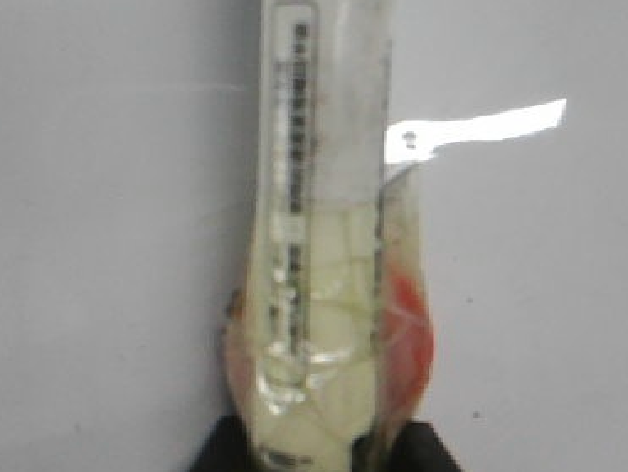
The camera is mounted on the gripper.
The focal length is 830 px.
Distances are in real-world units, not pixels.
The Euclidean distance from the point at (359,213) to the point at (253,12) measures 0.04 m.
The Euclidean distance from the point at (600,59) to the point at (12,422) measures 0.10 m.
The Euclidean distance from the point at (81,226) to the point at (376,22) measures 0.05 m.
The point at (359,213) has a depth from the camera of 0.09 m.
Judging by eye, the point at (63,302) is 0.12 m from the camera.
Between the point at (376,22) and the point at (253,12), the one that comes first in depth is the point at (376,22).
